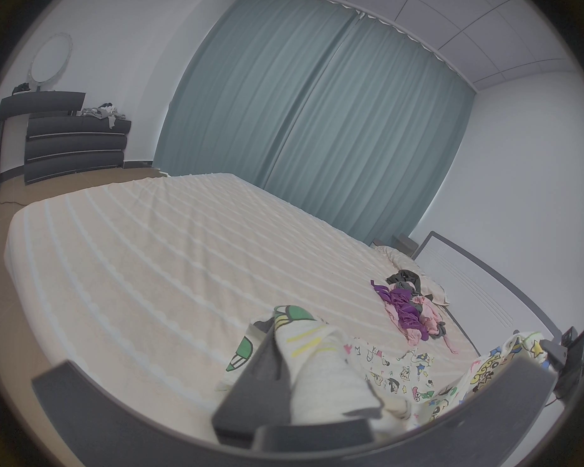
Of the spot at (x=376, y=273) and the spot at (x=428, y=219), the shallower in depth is the spot at (x=376, y=273).
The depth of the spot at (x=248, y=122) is 1.41m.
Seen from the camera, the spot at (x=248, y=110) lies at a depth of 1.37m.
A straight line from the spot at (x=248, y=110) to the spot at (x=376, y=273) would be 1.81m long.
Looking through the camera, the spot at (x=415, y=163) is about 1.40m away.
